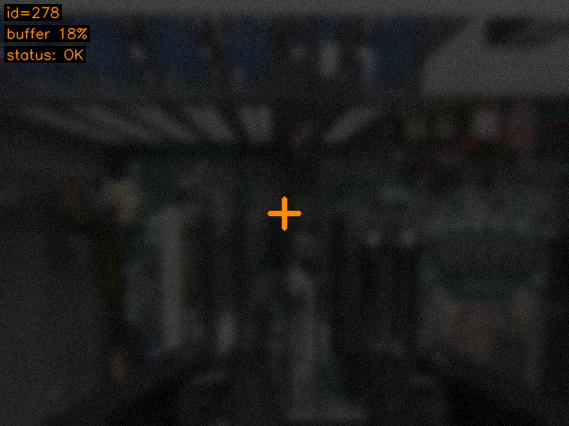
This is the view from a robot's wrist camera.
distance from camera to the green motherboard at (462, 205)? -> 8.8 inches.
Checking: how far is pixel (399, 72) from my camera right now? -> 4.2 inches.
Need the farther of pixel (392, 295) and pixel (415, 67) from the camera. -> Pixel (392, 295).
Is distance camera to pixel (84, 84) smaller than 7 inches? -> Yep.
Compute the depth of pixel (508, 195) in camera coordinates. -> 8.8 inches.
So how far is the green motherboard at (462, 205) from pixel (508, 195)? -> 1.2 inches.
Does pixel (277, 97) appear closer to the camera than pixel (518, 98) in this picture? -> Yep.
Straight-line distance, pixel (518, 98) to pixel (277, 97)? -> 5.8 inches.
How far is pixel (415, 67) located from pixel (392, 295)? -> 6.1 inches.
